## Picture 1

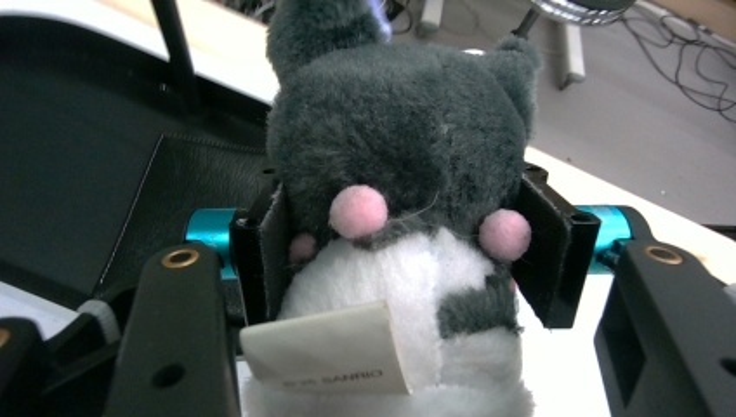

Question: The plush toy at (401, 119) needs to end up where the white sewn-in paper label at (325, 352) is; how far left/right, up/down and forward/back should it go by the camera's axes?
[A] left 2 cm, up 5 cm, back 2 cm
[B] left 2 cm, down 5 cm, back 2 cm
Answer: [B]

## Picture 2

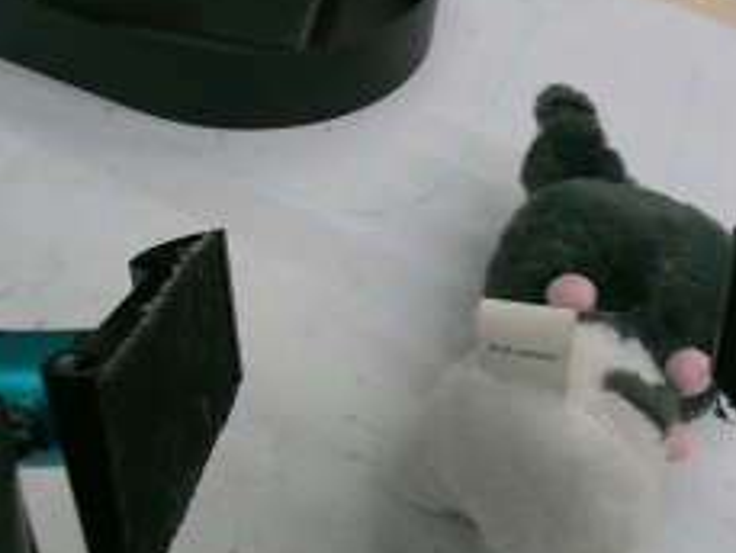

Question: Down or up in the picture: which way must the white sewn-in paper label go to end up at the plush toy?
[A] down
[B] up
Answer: [A]

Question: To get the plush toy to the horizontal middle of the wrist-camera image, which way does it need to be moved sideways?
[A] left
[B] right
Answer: [A]

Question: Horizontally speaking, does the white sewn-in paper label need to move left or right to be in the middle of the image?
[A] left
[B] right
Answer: [A]

